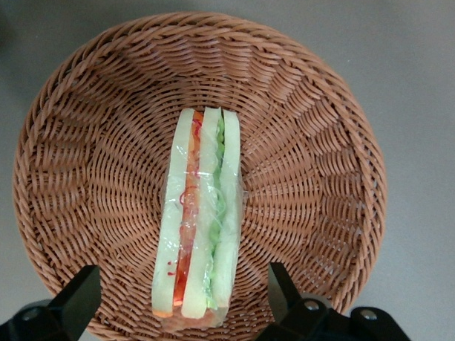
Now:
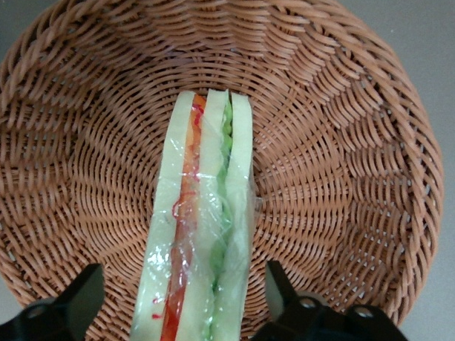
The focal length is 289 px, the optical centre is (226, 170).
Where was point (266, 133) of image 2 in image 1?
[251, 141]
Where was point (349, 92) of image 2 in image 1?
[314, 109]
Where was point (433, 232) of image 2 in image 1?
[381, 216]
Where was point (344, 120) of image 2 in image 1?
[312, 131]
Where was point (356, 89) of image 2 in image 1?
[319, 107]
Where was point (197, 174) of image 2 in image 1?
[198, 173]
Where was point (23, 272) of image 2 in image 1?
[50, 259]
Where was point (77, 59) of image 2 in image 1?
[100, 84]
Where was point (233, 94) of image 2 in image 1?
[224, 111]
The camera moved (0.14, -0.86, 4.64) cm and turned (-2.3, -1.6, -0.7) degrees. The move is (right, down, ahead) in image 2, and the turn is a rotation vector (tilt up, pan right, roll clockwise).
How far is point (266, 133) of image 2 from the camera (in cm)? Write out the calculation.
Same point in image 1: (251, 141)
Lens distortion: small
Without the rotation = (251, 141) rotated by (2.3, 1.6, 0.7) degrees = (260, 129)
Parallax in x = 260 - 266 = -6 px, too small to triangulate
Depth ≈ 19.8 cm
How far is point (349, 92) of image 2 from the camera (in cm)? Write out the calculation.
Same point in image 1: (314, 109)
Lens distortion: small
Without the rotation = (314, 109) rotated by (2.3, 1.6, 0.7) degrees = (325, 97)
Parallax in x = 325 - 349 = -24 px
Pixels from centre = 325 - 226 = 99 px
Depth = (focal length · move right - pixels from centre · move ahead) / parallax = (289 · 0.14 - 99 · 4.64) / (-24) = (40.46 - 459.36) / (-24) = -418.9 / (-24) = 17.5 cm
